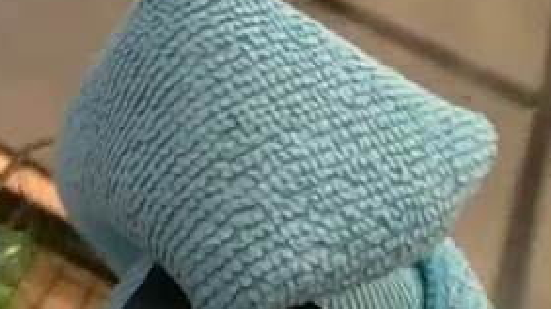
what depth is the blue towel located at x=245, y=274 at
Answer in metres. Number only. 0.084
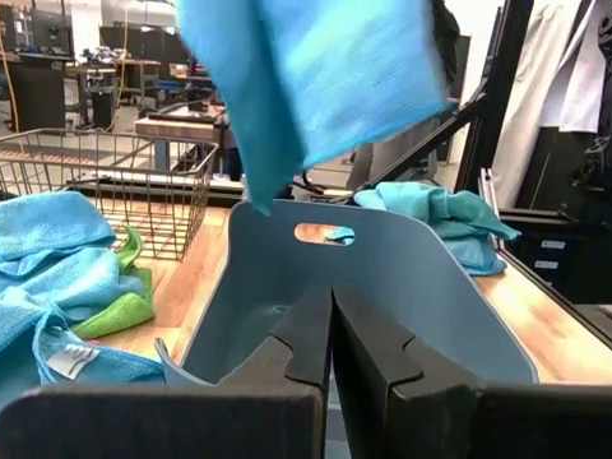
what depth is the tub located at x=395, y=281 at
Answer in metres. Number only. 0.416
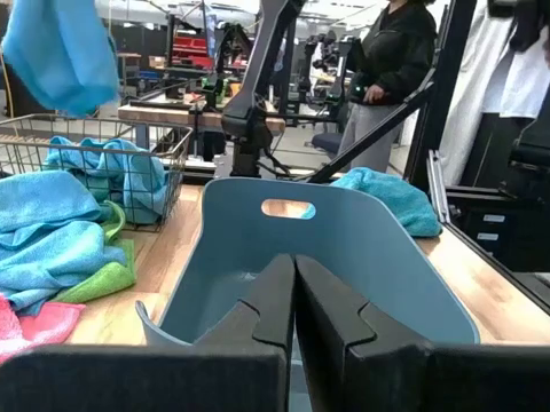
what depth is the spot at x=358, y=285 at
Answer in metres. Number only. 0.402
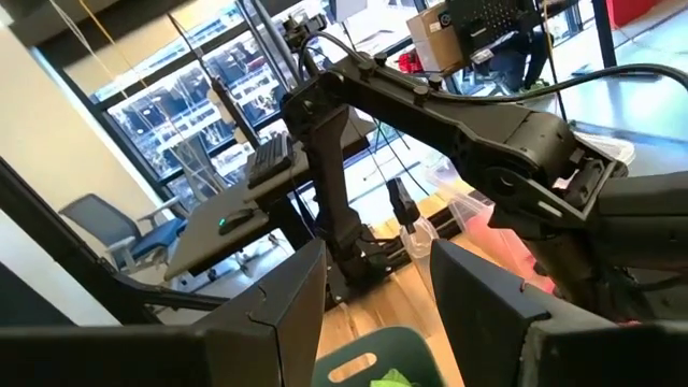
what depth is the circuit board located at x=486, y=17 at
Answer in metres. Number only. 2.040
